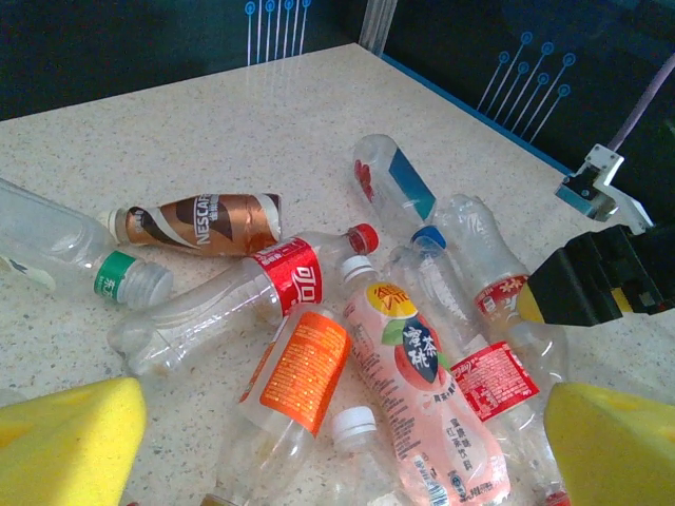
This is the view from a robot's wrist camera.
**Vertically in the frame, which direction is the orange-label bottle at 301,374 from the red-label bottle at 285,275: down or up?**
down

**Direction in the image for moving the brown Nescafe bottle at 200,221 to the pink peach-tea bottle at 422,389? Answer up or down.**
down

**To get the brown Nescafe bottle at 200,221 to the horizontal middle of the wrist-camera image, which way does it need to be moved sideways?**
right

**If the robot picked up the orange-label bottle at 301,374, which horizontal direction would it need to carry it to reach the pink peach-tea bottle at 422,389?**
right

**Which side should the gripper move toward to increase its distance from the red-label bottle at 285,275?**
right

